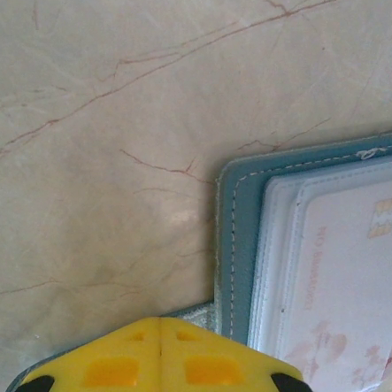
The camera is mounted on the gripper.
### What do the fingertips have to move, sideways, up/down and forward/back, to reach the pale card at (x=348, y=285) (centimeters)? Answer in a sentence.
The fingertips need to go 5.4 centimeters right, 0.8 centimeters up and 1.1 centimeters forward.

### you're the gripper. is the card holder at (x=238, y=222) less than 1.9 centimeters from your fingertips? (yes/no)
No

